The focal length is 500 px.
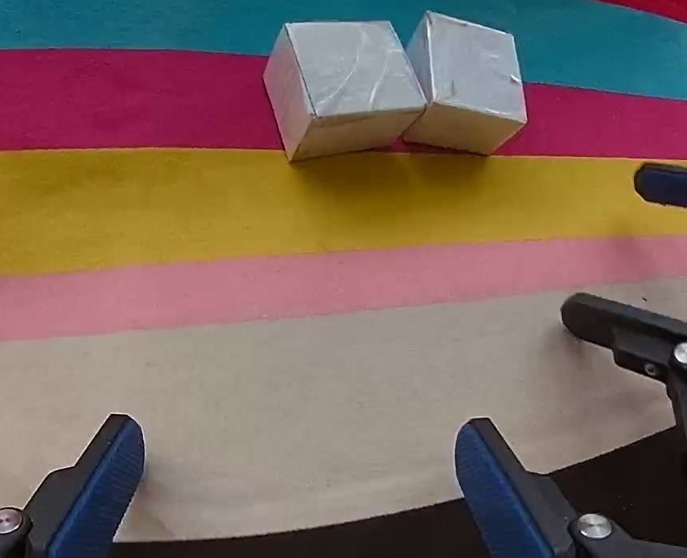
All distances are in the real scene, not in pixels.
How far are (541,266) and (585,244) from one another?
0.028 metres

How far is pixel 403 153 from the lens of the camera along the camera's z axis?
180mm

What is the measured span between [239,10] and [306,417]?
168mm

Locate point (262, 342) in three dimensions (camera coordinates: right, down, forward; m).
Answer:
(-0.023, 0.018, 0.138)

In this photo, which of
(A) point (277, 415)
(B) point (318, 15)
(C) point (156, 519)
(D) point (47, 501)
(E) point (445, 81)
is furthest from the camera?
(B) point (318, 15)

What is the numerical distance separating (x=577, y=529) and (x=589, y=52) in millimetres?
271

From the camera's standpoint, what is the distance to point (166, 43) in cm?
17.7

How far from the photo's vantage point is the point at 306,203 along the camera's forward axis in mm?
164

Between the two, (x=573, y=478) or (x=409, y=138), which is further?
(x=409, y=138)

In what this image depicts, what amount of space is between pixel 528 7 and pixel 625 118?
82 millimetres

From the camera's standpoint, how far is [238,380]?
0.131m

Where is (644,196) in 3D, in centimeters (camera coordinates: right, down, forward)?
(13.4, -3.6, 18.9)

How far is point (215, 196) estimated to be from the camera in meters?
0.157

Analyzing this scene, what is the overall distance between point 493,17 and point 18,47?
23.0cm

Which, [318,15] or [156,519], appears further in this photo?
[318,15]

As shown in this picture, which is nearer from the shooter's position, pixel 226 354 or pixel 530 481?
pixel 530 481

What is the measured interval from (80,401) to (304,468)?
2.50 inches

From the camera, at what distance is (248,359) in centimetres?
13.5

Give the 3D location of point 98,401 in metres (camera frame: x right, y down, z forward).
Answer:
(-0.066, 0.033, 0.119)

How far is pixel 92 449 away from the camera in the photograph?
9.1 centimetres

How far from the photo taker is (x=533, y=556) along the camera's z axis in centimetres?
7.1

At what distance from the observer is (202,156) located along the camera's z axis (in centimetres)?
16.2

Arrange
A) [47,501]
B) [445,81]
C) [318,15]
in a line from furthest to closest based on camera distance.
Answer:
[318,15] → [445,81] → [47,501]
